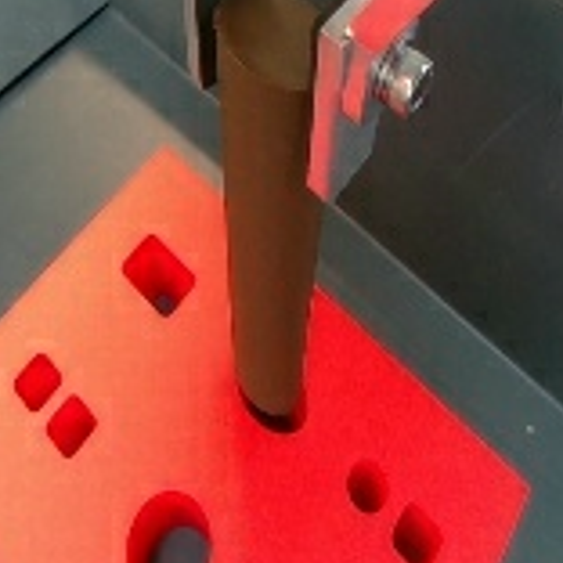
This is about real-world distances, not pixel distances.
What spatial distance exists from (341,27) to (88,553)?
0.649ft

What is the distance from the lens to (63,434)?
0.263 meters

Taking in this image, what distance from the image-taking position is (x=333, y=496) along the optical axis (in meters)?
0.251

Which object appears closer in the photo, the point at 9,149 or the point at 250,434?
the point at 250,434

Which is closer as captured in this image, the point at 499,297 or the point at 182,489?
the point at 182,489

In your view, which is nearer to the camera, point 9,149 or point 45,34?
point 9,149

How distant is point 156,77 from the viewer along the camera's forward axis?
15.96 inches

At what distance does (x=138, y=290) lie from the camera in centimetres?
31.0

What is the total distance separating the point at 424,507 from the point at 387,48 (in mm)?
183

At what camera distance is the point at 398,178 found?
33.4cm

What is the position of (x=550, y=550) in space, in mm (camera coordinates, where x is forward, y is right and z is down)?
(297, 134, 100)

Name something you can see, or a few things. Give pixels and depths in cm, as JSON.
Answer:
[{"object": "peg", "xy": [268, 214], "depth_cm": 16.0}, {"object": "red block", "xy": [63, 503], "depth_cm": 24.2}]

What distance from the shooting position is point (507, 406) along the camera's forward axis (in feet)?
1.065

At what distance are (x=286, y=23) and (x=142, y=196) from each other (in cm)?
18.7

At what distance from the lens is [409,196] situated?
0.335 metres

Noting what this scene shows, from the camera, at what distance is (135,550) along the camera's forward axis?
25.0cm

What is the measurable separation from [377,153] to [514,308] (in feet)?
0.329

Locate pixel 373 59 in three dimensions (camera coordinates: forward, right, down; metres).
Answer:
(0.107, 0.018, -0.032)
